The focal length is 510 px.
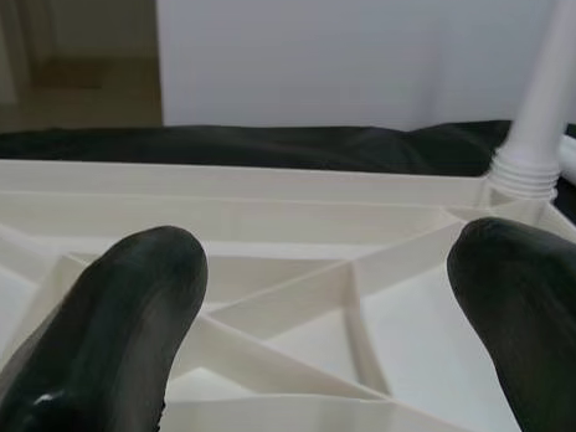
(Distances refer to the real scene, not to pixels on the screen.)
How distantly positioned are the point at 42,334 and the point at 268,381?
17.6 centimetres

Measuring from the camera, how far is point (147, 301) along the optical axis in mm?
72

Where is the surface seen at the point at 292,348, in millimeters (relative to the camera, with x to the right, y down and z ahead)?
(2, 65, 248)

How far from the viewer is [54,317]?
0.065 metres

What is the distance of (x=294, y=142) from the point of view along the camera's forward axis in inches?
21.14

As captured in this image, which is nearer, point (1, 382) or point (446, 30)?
point (1, 382)

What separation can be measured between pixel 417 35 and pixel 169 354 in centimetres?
53.2

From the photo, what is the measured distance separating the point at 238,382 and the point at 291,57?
0.392m

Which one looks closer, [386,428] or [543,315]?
[543,315]

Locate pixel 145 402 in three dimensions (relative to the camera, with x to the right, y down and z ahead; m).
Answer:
(-0.020, 0.027, 0.072)

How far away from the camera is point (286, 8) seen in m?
0.513

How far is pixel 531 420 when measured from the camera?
7.5cm

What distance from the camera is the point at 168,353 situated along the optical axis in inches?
3.30

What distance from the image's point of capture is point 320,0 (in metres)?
0.514

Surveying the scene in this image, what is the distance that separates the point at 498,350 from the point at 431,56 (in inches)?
20.67

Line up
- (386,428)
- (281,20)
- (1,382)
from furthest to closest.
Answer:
(281,20) → (386,428) → (1,382)

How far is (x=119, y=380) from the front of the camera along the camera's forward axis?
0.199 ft

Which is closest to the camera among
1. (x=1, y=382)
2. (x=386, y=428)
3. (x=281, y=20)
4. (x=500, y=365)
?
(x=1, y=382)

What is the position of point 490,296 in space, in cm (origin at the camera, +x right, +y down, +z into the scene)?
(3.5, 1.4, 8.7)

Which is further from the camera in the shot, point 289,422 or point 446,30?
point 446,30

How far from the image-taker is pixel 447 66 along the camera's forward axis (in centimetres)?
56.3

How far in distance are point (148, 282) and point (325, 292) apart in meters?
0.204

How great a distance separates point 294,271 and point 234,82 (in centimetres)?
31.2
